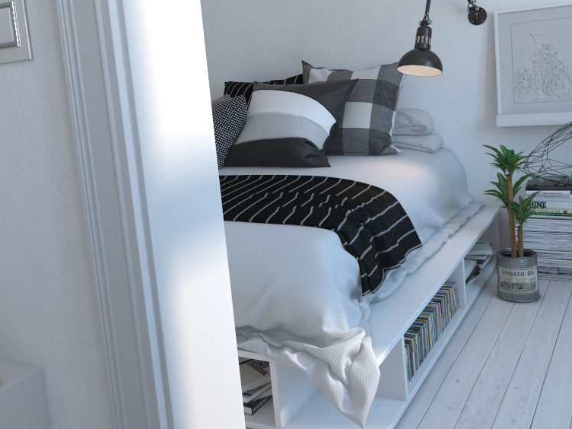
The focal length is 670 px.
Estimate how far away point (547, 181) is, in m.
3.200
